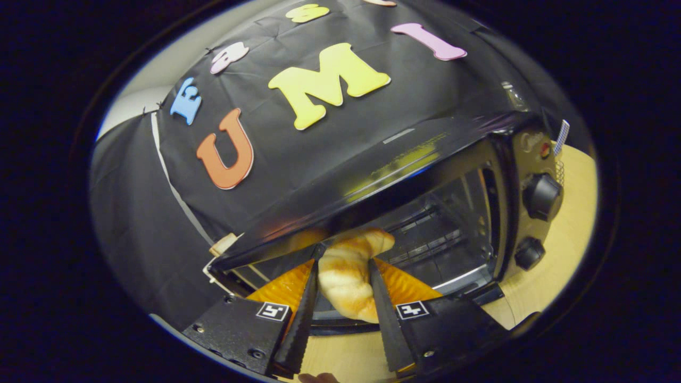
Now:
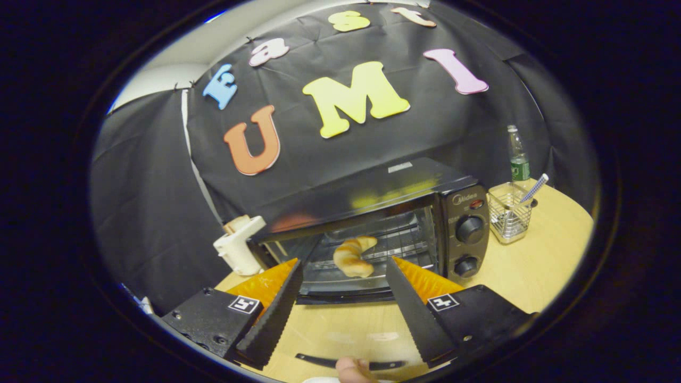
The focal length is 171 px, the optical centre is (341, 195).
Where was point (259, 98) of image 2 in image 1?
[225, 104]
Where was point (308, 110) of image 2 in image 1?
[277, 105]
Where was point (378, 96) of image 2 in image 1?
[351, 74]
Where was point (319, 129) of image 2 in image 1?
[293, 122]
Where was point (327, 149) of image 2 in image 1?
[306, 142]
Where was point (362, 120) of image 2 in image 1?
[339, 102]
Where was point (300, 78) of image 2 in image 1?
[264, 74]
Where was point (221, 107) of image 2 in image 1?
[189, 122]
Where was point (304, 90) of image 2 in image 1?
[270, 85]
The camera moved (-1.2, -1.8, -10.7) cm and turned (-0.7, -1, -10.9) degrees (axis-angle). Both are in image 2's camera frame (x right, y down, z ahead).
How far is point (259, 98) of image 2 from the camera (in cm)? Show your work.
Match in image 1: (225, 104)
Lens distortion: too large to triangulate
Estimated depth ≈ 60.2 cm
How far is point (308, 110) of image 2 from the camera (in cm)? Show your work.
Match in image 1: (277, 105)
Lens distortion: too large to triangulate
Estimated depth ≈ 58.8 cm
